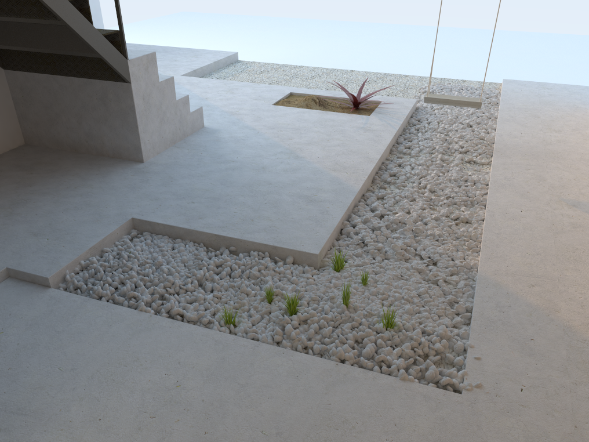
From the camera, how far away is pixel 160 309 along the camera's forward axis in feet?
8.11

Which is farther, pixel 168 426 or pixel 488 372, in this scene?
pixel 488 372

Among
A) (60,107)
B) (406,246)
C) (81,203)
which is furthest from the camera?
(60,107)

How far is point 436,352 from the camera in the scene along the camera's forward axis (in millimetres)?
2247

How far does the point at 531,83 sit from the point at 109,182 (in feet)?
17.3

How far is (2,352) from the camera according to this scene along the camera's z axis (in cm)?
215

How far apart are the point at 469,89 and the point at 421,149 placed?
228 cm

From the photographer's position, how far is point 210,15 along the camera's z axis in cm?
1715

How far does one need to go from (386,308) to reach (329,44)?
1130cm

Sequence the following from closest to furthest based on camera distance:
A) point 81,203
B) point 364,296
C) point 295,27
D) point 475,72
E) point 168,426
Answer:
point 168,426
point 364,296
point 81,203
point 475,72
point 295,27

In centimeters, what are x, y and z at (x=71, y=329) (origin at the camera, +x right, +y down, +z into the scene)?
(-102, 49, 229)

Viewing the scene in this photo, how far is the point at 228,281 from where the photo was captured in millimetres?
2678

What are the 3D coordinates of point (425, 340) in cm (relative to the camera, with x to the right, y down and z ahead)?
(57, 52, 221)

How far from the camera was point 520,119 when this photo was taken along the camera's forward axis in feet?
17.0

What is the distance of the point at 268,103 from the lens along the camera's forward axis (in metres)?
5.38

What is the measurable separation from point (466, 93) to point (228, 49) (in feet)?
24.3

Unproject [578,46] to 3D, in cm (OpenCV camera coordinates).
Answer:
(688, -420, 1284)

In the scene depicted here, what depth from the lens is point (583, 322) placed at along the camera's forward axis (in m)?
2.36

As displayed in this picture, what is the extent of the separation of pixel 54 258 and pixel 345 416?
1781mm

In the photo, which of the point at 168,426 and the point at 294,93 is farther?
the point at 294,93

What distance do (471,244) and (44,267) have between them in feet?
7.77

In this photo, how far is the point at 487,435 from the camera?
1.79m

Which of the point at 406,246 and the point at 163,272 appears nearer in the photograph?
the point at 163,272
